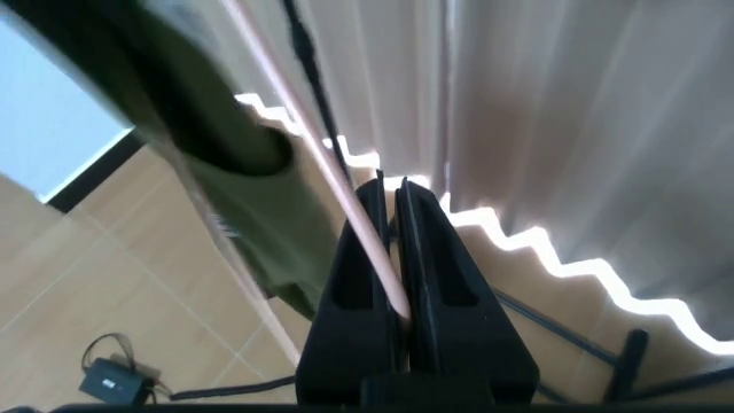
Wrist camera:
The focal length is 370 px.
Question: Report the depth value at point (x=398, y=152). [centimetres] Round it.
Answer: Roughly 107 cm.

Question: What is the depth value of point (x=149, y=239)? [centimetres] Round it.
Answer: Around 140 cm.

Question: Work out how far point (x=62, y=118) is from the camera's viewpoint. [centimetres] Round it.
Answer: About 141 cm.

